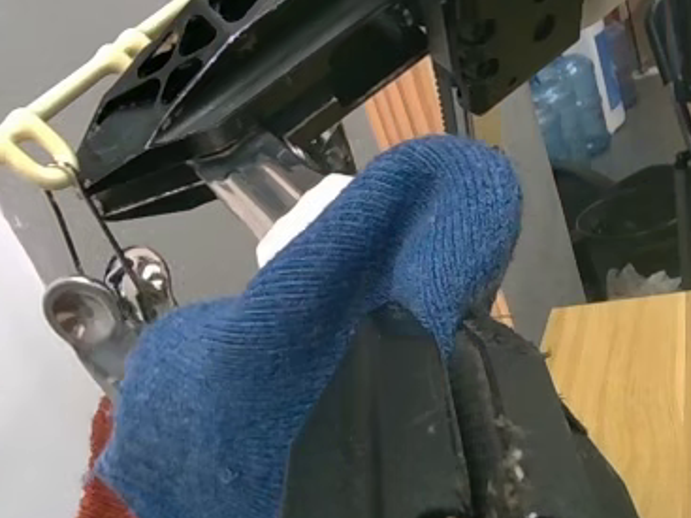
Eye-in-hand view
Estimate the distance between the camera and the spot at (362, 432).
~0.069m
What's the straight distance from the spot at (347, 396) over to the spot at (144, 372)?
~0.043m
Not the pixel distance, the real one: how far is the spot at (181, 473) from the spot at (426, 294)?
~0.043m
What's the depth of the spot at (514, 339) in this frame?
~0.088m
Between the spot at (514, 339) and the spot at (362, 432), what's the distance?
~0.027m
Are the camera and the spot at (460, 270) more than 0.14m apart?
No
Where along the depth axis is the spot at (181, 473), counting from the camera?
~0.103m
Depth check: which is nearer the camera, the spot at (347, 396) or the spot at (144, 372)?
The spot at (347, 396)
